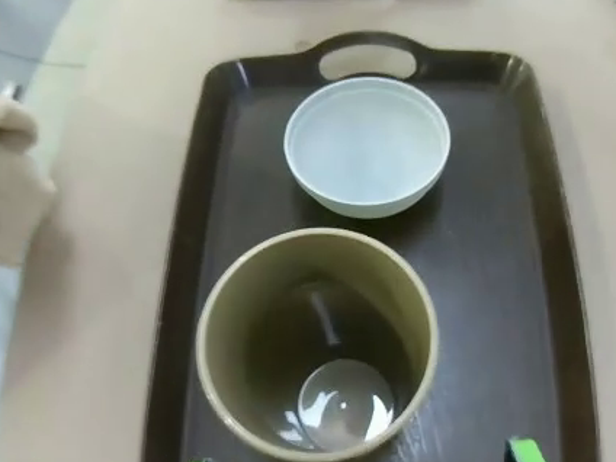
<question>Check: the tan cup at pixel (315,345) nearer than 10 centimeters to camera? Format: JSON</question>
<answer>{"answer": false}</answer>
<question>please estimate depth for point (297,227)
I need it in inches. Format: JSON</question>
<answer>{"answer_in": 15.3}</answer>
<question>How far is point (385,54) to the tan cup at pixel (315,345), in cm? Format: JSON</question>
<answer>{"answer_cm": 27.6}</answer>
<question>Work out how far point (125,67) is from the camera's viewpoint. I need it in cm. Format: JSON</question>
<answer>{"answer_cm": 51.3}</answer>
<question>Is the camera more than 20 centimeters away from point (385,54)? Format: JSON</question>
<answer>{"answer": true}</answer>
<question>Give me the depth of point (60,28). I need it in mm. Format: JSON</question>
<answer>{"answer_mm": 2234}</answer>
